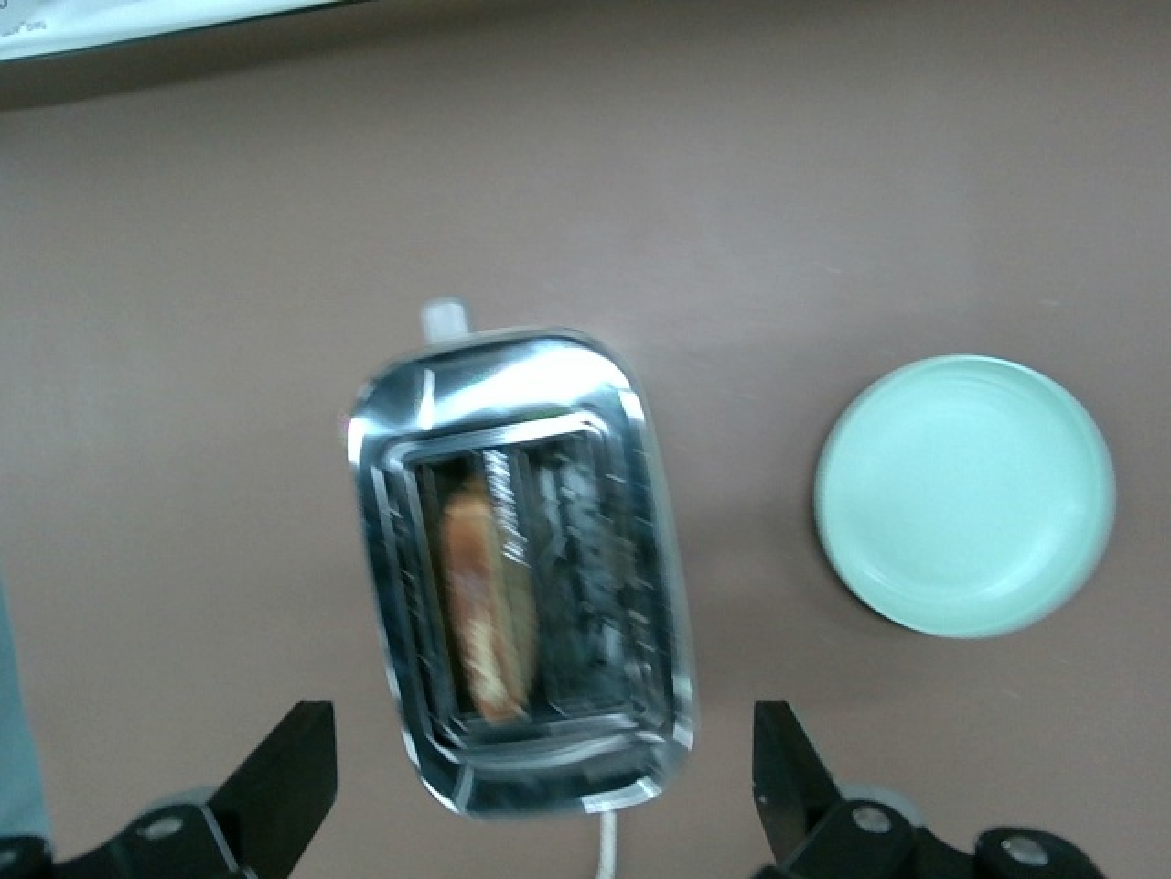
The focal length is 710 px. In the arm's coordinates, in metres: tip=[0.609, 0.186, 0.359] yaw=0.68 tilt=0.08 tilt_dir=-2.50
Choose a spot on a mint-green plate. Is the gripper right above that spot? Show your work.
Mint-green plate: pixel (965, 495)
Spot straight below the gripper: (600, 539)
Error right in the picture ≈ 0.252 m
Error up in the picture ≈ -0.007 m (as if seen from straight overhead; perspective puts the point's pixel above the landing spot)
Picture right, in the arm's axes = (cos(yaw), sin(yaw)) = (cos(0.68), sin(0.68)) = (0.778, 0.629)
Picture up, in the arm's axes = (-sin(yaw), cos(yaw)) = (-0.629, 0.778)
Move = error right × picture right + error up × picture up = 0.252 × (0.778, 0.629) + (-0.007) × (-0.629, 0.778) = (0.200, 0.153) m
New position = tip + move = (0.609, 0.186) + (0.200, 0.153) = (0.809, 0.339) m
Length of the move = √(0.200² + 0.153²) = 0.252 m
Lined up (within 0.02 m)? 0.252 ≥ 0.02, so no
